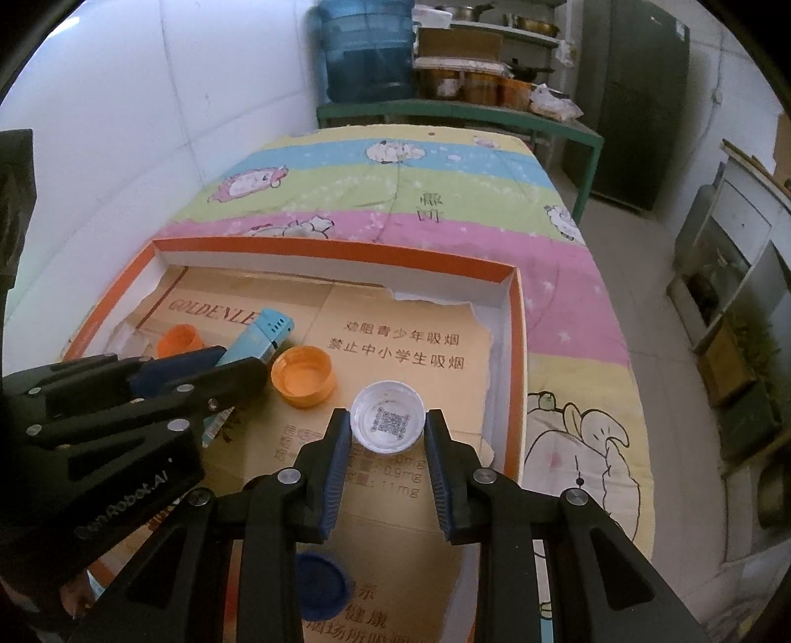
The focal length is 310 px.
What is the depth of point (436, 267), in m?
0.171
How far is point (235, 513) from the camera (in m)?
0.065
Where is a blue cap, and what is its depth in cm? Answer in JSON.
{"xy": [322, 585], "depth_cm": 8.5}
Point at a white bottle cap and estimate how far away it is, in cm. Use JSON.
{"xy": [388, 411], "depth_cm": 12.4}
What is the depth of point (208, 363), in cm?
13.2
